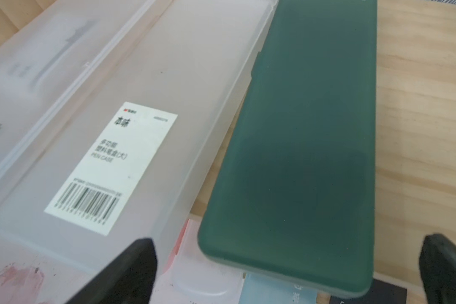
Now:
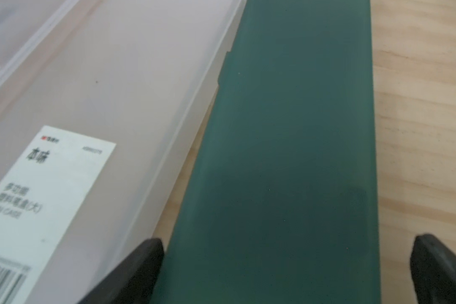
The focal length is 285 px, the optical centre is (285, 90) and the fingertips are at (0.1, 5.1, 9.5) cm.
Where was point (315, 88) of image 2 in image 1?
[329, 77]
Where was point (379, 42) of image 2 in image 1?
[386, 47]
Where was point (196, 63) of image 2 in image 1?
[235, 60]
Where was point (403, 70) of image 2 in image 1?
[406, 70]
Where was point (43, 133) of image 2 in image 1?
[124, 106]
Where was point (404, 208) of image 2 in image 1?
[402, 178]
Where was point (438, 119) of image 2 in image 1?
[436, 110]
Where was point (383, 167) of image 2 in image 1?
[384, 146]
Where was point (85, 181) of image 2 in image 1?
[157, 139]
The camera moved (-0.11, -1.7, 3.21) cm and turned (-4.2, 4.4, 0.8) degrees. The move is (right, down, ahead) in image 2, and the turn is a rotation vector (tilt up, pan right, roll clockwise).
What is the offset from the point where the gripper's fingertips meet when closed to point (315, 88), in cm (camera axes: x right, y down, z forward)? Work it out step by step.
Same point in image 1: (329, 77)
Lens distortion: small
Corrected for the turn = (329, 77) rotated by (4.2, -4.4, -0.8) degrees = (307, 56)
Disparity in y = 56 - 88 = -32 px
Pixels from centre = 56 - 90 = -34 px
Depth = (focal length * move down - pixels from centre * move ahead) / disparity = (285 * (-1.7) - (-34) * 3.21) / (-32) = (-484.5 - (-109.14)) / (-32) = -375.36 / (-32) = 11.7 cm
Right of the camera = (x - centre x) * depth / focal length = (315 - 285) * 11.7 / 285 = 1.2 cm
Down from the camera = (y - centre y) * depth / focal length = (88 - 90) * 11.7 / 285 = -0.1 cm
Offset = (right, down, depth) - fingertips = (1.2, -0.1, 11.7) - (0.1, 5.1, 9.5) = (1.1, -5.2, 2.2) cm
Is that point where the fingertips would close? no
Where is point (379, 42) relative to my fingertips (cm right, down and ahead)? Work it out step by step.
Same point in image 1: (386, 47)
Lens distortion: small, but non-square pixels can throw off triangulation
Depth by eye: about 17.9 cm
Right of the camera: about 6.0 cm
Down from the camera: about -2.8 cm
Offset = (right, down, depth) - fingertips = (6.0, -2.8, 17.9) - (0.1, 5.1, 9.5) = (5.9, -7.9, 8.4) cm
Is that point where the fingertips would close? no
